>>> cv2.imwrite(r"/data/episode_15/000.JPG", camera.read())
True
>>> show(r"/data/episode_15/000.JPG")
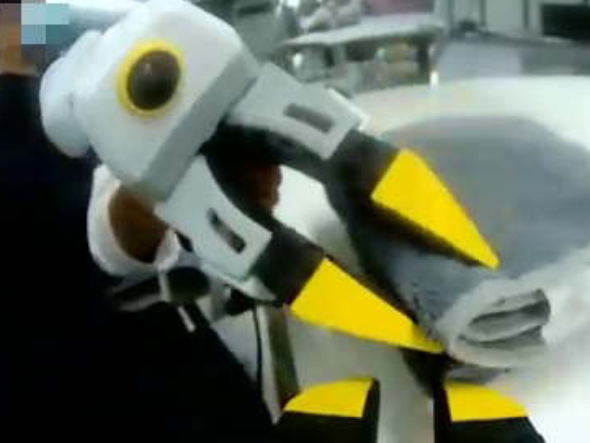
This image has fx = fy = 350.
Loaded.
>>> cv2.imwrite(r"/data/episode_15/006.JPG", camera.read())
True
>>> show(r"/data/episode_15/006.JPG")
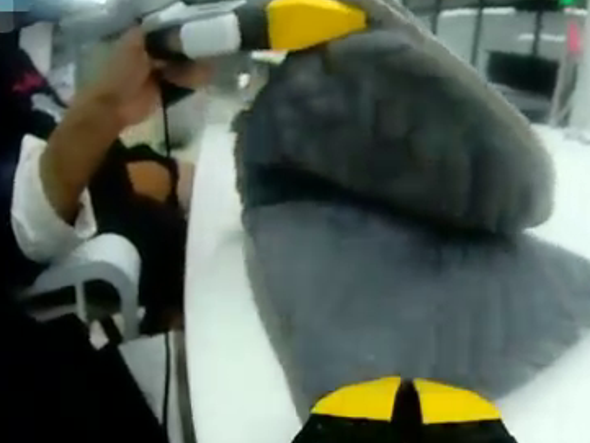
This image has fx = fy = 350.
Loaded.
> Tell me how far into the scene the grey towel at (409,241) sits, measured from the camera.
Estimated at 18.1 centimeters.
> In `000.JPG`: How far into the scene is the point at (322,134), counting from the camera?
Estimated at 12.5 centimeters.
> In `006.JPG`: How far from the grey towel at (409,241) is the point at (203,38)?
15.3 centimeters
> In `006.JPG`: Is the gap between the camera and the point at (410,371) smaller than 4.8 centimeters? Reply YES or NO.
NO
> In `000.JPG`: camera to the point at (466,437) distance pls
It's 6.3 centimeters away.
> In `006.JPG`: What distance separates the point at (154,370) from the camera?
That's 25.2 centimeters.
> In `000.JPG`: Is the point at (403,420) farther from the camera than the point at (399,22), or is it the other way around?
That would be the point at (399,22).
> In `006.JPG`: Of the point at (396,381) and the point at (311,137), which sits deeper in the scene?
The point at (311,137) is further away.
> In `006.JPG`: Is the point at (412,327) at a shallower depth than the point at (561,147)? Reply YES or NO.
YES
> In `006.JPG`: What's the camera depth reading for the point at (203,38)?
The depth is 15.2 centimeters.
